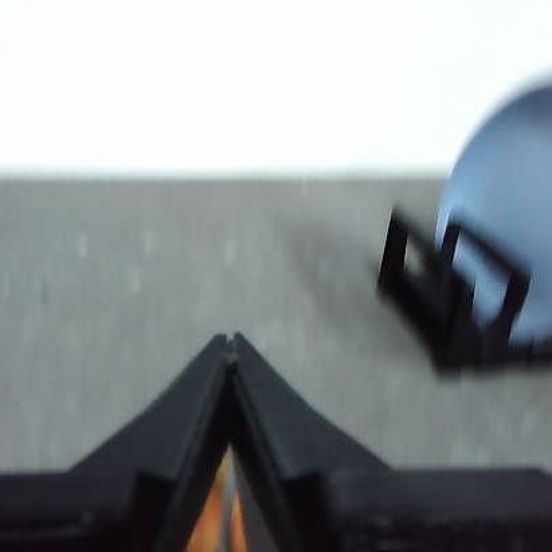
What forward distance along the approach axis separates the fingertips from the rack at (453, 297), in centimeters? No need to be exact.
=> 28 cm
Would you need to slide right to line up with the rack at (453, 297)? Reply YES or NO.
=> YES
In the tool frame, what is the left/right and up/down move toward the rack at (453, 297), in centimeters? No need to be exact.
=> 16 cm right, 12 cm down
